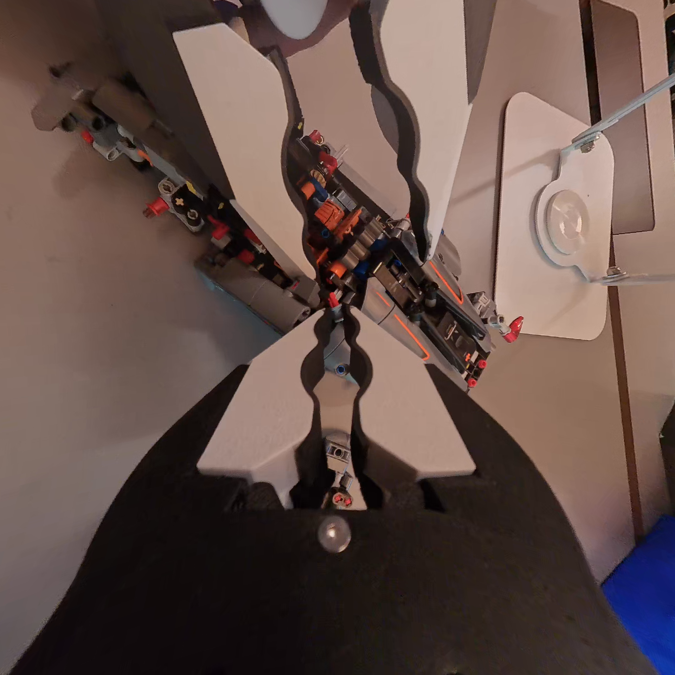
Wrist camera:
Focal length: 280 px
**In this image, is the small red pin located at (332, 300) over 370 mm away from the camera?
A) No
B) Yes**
A

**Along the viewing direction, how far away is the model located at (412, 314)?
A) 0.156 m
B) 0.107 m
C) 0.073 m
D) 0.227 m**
A

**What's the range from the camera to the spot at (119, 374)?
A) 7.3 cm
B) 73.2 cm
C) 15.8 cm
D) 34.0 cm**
C

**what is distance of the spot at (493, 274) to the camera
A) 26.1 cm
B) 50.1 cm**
A

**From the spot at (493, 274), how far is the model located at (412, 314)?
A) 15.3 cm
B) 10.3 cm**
A

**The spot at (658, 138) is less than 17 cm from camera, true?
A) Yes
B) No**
B

